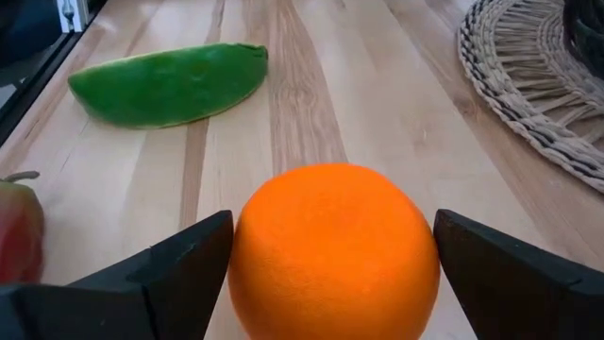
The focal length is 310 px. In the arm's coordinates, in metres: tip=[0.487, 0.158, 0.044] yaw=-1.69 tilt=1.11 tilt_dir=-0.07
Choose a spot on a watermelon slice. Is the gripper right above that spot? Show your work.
Watermelon slice: at (170, 84)
Spot straight below the gripper: (333, 223)
Error right in the picture ≈ -0.099 m
Error up in the picture ≈ 0.116 m
Picture right, in the arm's axes = (cos(yaw), sin(yaw)) = (cos(-1.69), sin(-1.69)) = (-0.119, -0.993)
Picture up, in the arm's axes = (-sin(yaw), cos(yaw)) = (0.993, -0.119)
Move = error right * picture right + error up * picture up = -0.099 * (-0.119, -0.993) + 0.116 * (0.993, -0.119) = (0.127, 0.085) m
New position = tip + move = (0.487, 0.158) + (0.127, 0.085) = (0.614, 0.243) m
Length of the move = sqrt(0.127^2 + 0.085^2) = 0.153 m
Lined up (within 0.02 m)? 0.153 >= 0.02, so no
